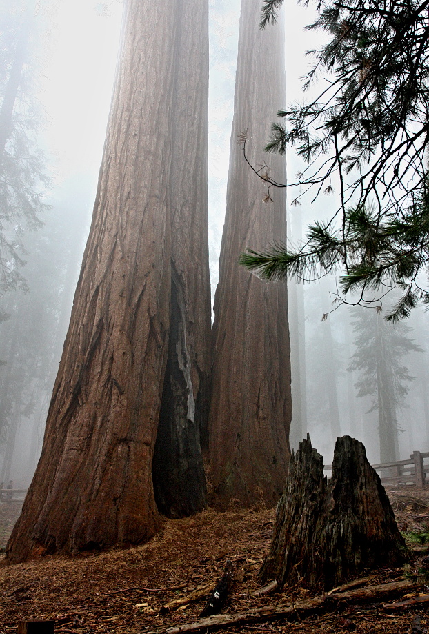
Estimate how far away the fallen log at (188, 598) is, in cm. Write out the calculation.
Edge pixels: (159, 611), (215, 584)
Actual span ≈ 35.8 cm
Span in pixels = √((215 − 159)² + (611 − 584)²) = 62 px
Focal length ≈ 410 px
Distance from the camera = focal length × actual span ÷ span in pixels = 410 × 35.8 ÷ 62 = 236.7 cm
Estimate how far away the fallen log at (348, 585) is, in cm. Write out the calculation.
Edge pixels: (325, 593), (374, 577)
Actual span ≈ 27.5 cm
Span in pixels = √((374 − 325)² + (593 − 577)²) = 52 px
Distance from the camera = focal length × actual span ÷ span in pixels = 410 × 27.5 ÷ 52 = 216.8 cm
